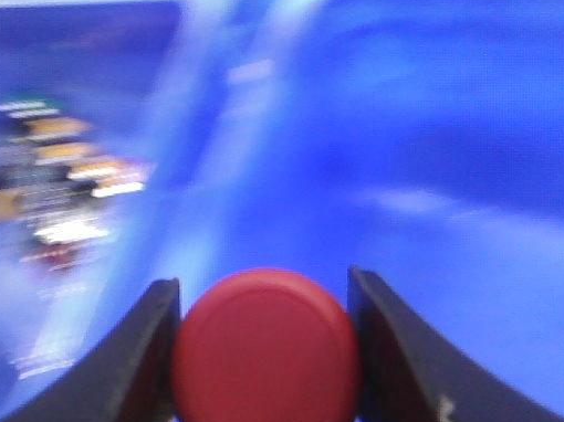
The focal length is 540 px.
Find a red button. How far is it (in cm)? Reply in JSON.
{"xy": [265, 365], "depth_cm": 9.9}
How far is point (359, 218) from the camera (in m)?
0.339
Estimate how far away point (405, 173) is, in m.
0.337
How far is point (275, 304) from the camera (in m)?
0.103
